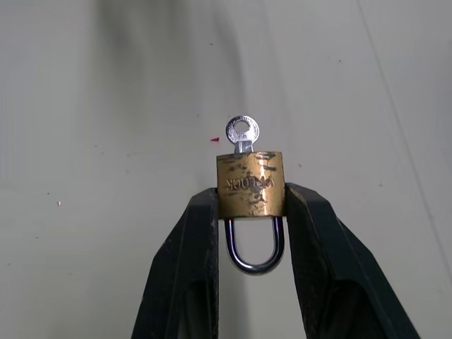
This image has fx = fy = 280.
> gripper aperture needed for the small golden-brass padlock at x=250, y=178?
2.3 centimetres
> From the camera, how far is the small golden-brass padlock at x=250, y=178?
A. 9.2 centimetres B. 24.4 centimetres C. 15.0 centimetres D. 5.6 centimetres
A
